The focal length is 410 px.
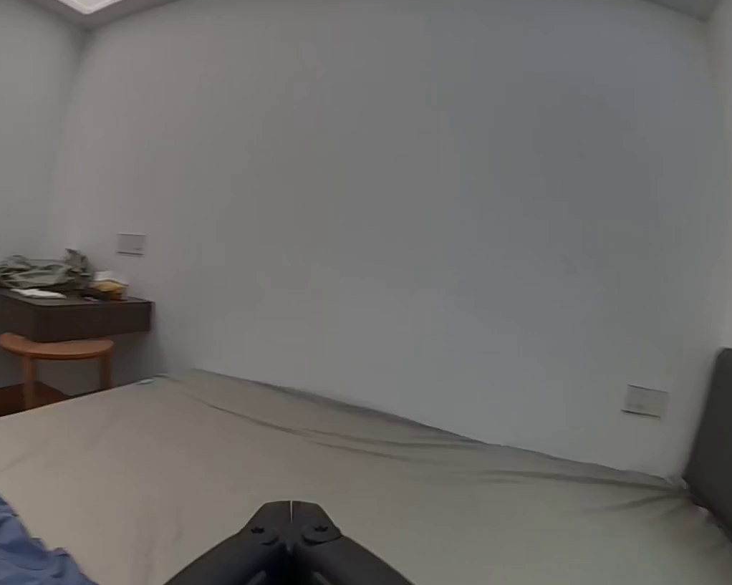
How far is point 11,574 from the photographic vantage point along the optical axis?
0.297m

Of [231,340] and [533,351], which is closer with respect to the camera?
[533,351]

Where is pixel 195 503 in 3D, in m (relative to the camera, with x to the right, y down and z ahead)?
(-0.319, 0.407, 0.663)

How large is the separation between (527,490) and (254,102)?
5.608ft

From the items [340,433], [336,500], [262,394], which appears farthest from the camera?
[262,394]

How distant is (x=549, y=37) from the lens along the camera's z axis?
4.292ft

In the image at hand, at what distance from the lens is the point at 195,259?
1.608 meters

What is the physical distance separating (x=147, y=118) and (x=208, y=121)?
0.377 metres

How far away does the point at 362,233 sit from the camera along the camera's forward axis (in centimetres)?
145.7

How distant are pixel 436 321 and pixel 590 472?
0.750 m

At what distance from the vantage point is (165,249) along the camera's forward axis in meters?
1.642

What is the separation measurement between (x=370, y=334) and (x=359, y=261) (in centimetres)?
26.0

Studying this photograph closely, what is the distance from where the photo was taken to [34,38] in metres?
1.476

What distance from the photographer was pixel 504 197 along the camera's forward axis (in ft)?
4.437

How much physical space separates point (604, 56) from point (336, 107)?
1.086 meters

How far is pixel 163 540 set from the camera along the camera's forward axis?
524 millimetres

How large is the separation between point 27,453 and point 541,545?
1.144m

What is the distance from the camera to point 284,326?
151.7 centimetres

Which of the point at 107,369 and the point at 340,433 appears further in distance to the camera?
the point at 107,369

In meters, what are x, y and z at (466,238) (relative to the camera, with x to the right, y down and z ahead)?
(0.348, -0.189, 1.379)

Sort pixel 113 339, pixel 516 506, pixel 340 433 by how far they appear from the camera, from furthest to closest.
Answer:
pixel 113 339 → pixel 340 433 → pixel 516 506

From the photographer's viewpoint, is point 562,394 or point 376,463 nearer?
point 376,463

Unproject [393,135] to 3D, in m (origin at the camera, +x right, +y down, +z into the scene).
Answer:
(0.114, -0.574, 1.436)
